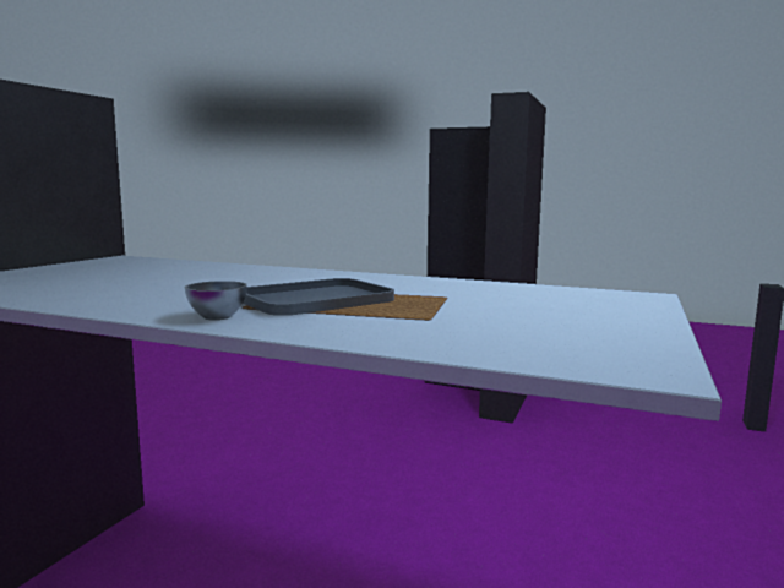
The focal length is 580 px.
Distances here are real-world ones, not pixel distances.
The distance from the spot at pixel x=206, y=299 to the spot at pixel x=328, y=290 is 34.0 cm.
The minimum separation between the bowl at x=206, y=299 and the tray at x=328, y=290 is 3.1 cm.
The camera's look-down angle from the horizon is 11 degrees.
